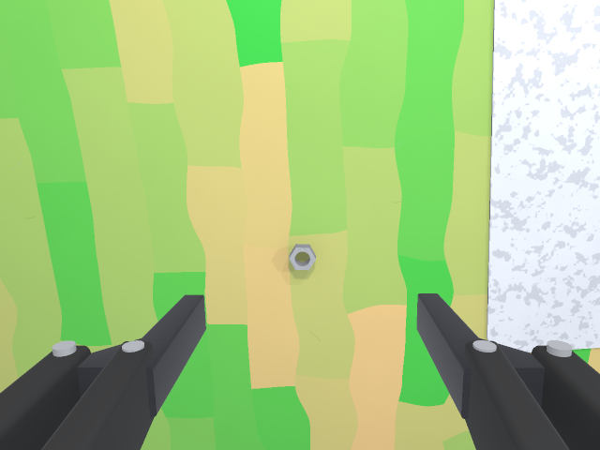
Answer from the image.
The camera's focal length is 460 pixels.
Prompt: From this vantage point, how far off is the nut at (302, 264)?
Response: 0.317 m.

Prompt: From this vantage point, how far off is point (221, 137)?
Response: 0.300 m.

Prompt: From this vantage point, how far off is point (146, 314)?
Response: 0.335 m.

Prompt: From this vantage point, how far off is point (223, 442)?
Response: 0.363 m.

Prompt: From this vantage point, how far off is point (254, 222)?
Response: 0.315 m.

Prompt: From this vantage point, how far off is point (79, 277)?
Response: 0.328 m.

